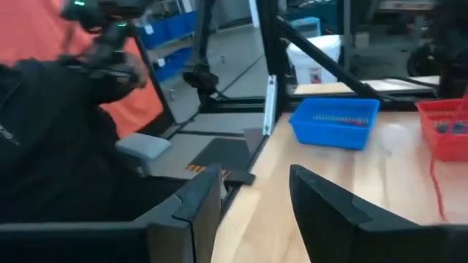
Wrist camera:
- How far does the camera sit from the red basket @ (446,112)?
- It's roughly 16.6 in from the lens.
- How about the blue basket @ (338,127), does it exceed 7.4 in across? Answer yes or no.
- no
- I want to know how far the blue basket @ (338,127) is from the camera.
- Estimated at 17.0 in.
